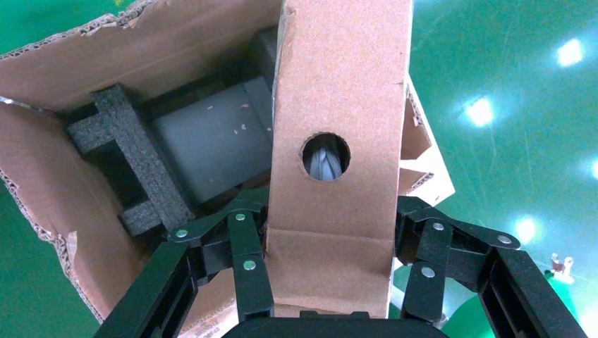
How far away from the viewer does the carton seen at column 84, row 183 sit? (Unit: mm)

396 mm.

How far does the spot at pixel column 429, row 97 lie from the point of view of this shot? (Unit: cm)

63.4 cm.

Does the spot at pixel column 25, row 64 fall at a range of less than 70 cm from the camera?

Yes.

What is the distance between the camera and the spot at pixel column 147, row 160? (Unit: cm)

42.7 cm.

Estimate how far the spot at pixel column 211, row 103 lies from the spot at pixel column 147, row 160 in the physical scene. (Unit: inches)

6.4 in.

